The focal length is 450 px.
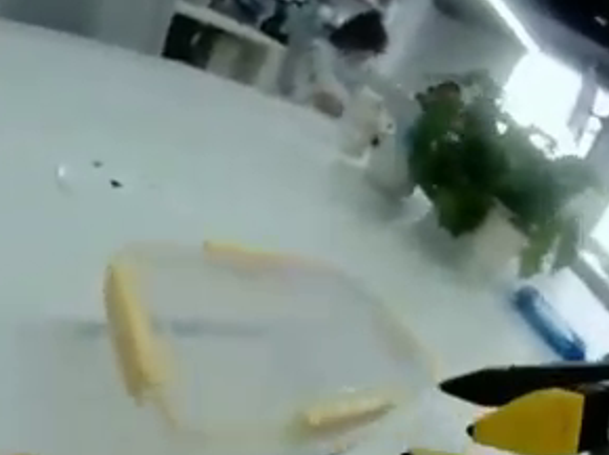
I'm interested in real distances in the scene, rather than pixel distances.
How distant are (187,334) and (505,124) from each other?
1.910 feet

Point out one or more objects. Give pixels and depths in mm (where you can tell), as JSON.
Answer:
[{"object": "long yellow latch", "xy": [133, 328], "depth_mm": 161}, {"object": "potted plant", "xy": [490, 168], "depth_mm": 630}, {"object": "clear plastic container", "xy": [244, 357]}]

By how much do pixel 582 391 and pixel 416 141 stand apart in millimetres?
619

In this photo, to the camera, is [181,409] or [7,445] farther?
[181,409]

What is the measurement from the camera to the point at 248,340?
299mm

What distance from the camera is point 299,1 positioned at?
4.475 m

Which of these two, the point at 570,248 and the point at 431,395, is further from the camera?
the point at 570,248

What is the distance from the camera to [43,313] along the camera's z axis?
21.7cm

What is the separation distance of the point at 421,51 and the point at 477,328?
5.796 meters

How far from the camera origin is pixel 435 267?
0.648m

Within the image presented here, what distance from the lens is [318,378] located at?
0.306 metres

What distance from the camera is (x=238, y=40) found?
329.2 centimetres

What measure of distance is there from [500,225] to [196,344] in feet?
1.771

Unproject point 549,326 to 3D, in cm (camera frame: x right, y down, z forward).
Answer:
(43.9, 16.3, 69.0)

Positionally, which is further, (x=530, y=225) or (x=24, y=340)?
(x=530, y=225)

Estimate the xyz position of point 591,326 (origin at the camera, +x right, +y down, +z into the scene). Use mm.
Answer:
(823, 255, 1047)

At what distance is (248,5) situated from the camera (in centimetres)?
459.8

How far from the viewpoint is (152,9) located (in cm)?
86.8
